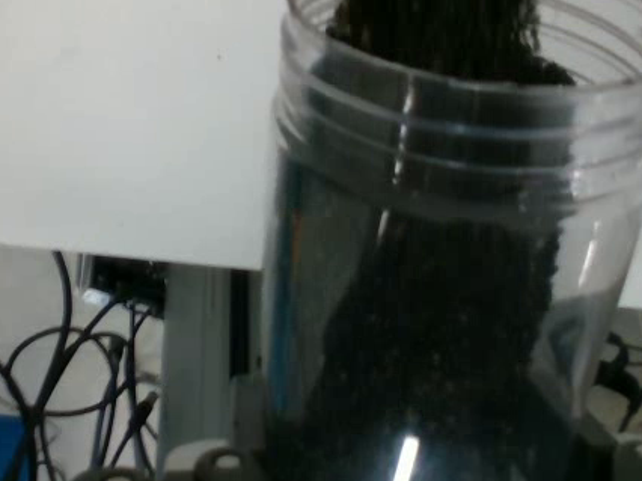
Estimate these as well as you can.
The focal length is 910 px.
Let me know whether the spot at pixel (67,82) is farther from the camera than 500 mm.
No.
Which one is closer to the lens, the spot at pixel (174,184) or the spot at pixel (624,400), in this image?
The spot at pixel (174,184).
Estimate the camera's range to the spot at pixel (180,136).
379 mm.
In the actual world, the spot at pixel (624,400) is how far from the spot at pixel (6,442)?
1246 mm.
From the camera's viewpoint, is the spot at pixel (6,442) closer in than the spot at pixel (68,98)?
No.
